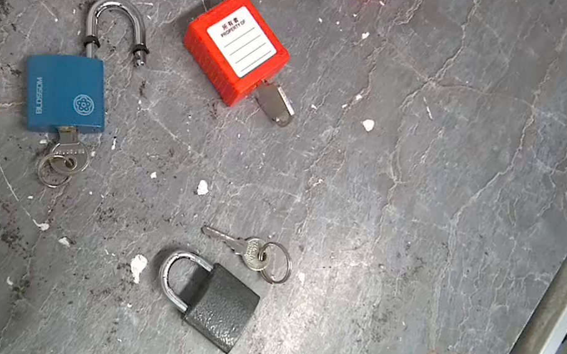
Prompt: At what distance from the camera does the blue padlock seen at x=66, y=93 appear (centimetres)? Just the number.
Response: 18.7

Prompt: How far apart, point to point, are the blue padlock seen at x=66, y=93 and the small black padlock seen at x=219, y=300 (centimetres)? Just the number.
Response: 12.1

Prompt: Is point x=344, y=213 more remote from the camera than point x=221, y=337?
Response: Yes.

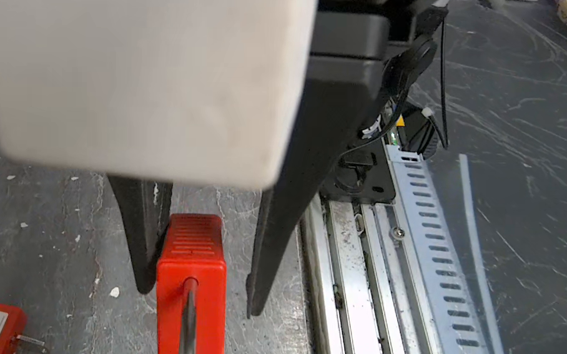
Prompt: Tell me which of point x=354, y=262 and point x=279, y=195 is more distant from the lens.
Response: point x=354, y=262

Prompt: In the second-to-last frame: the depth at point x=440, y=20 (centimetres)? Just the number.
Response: 31.5

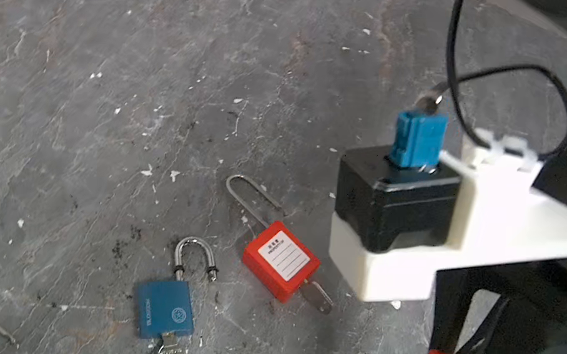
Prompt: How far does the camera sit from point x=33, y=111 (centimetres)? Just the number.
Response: 35.8

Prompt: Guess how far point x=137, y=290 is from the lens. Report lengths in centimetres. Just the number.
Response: 29.6

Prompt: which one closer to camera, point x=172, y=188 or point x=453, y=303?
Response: point x=453, y=303

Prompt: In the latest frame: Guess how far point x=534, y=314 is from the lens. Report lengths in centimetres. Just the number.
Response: 18.3

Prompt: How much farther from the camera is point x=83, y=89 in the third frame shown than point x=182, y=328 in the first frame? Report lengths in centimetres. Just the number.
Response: 18.3

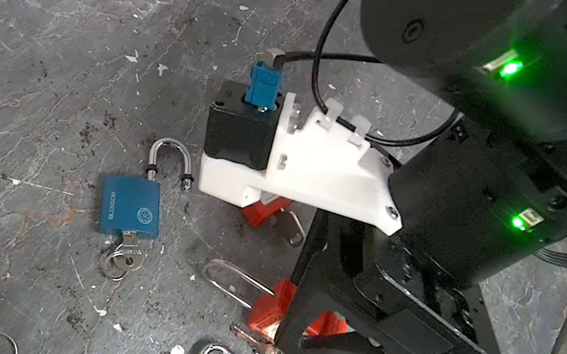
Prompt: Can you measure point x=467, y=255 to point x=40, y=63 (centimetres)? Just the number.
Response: 27.8

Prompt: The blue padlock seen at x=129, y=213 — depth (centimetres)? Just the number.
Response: 24.6

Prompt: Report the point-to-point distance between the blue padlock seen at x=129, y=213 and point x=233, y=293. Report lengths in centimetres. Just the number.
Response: 8.4

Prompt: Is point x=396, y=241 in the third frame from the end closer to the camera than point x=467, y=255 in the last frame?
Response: No.

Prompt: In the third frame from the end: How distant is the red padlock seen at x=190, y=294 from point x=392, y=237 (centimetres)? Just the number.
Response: 31.5

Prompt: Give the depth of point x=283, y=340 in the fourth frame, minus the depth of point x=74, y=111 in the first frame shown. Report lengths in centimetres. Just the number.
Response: 5.3

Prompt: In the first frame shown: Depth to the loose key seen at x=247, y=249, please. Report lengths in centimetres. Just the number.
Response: 22.7

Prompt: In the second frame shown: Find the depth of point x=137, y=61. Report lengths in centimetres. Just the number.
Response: 3.5

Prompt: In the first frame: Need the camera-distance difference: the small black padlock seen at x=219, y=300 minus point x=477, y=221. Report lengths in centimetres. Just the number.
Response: -9.2

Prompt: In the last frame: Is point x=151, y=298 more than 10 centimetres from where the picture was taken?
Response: Yes.

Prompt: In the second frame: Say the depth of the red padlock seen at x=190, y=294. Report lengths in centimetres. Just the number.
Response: 11.1

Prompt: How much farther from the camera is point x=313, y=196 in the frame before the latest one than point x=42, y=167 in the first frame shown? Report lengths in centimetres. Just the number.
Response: 20.1

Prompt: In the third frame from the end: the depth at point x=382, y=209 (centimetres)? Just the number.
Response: 41.8

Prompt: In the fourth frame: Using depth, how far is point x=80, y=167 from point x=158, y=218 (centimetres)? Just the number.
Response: 6.2

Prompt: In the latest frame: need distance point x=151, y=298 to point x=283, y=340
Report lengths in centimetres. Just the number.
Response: 8.1

